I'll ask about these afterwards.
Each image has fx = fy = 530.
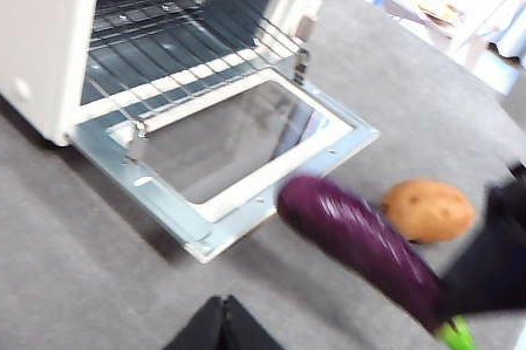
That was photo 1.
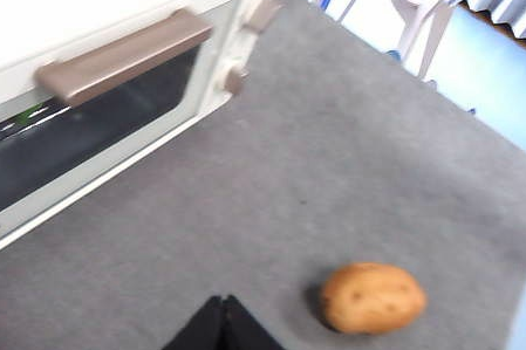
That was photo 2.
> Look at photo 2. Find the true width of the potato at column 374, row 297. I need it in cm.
approximately 6.2 centimeters
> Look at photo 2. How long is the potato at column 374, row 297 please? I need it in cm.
approximately 9.5 centimeters
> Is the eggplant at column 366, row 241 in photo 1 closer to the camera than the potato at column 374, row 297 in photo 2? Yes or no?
yes
